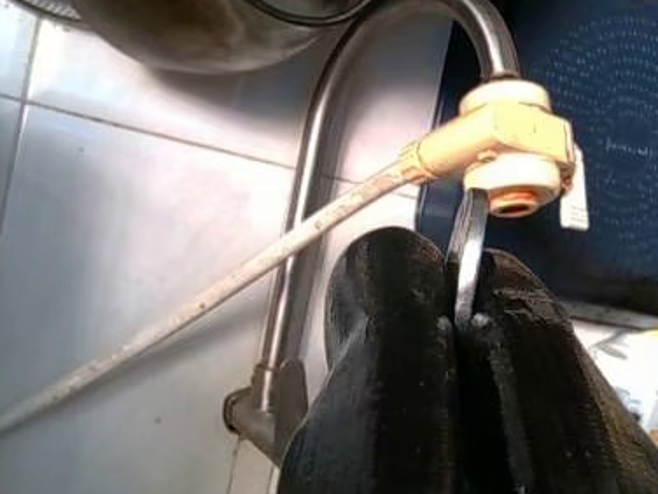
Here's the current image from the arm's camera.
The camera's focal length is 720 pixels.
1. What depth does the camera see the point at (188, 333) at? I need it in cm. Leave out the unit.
46.4
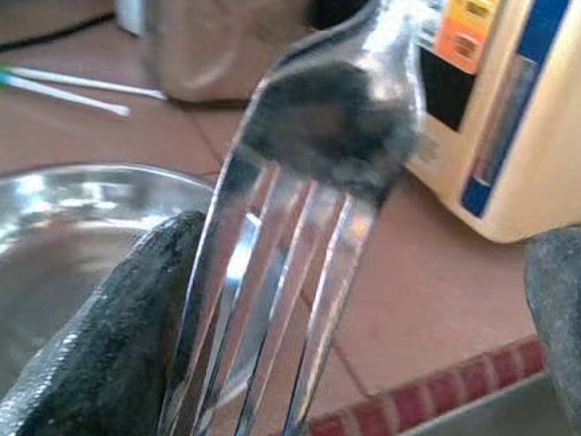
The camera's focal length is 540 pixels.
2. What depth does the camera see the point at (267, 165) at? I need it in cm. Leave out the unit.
8.7
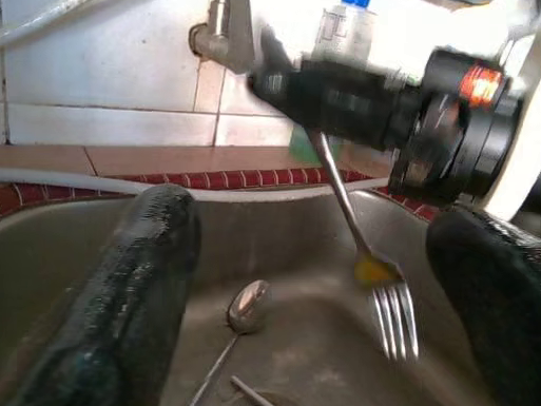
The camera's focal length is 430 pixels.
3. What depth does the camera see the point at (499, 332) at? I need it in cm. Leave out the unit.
7.2
